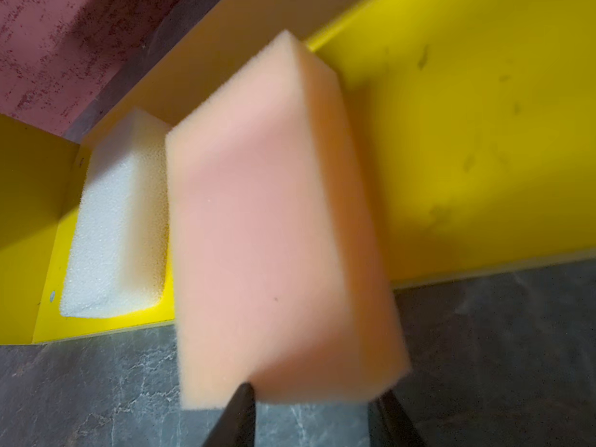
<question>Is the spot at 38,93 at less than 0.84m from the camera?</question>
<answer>yes</answer>
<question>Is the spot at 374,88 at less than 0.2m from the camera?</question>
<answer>yes</answer>
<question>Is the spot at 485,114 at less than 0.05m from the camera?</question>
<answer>no</answer>
